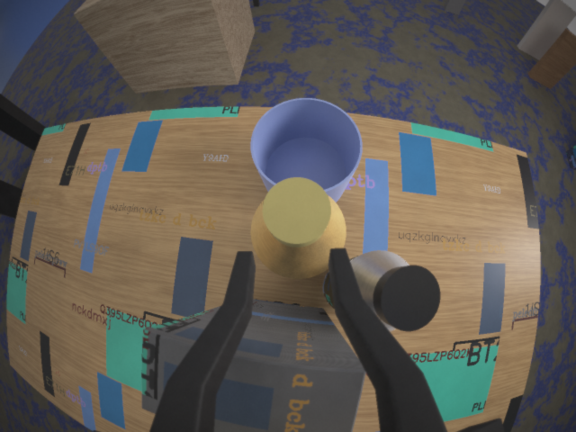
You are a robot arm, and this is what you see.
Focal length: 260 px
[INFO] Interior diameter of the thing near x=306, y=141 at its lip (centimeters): 9.6
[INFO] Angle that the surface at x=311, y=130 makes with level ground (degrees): 88
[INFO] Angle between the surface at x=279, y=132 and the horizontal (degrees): 88
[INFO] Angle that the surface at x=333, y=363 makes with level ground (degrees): 90
